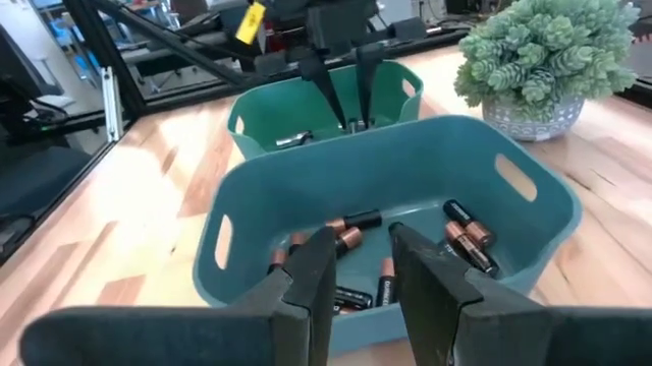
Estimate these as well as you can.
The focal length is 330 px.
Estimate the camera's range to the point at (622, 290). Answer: Approx. 0.205 m
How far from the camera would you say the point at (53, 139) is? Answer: Approx. 0.705 m
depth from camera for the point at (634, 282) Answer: Approx. 0.208 m
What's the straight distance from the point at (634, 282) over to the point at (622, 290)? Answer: Approx. 0.011 m
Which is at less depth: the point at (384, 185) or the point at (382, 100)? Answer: The point at (384, 185)
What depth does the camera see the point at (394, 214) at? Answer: Approx. 0.292 m
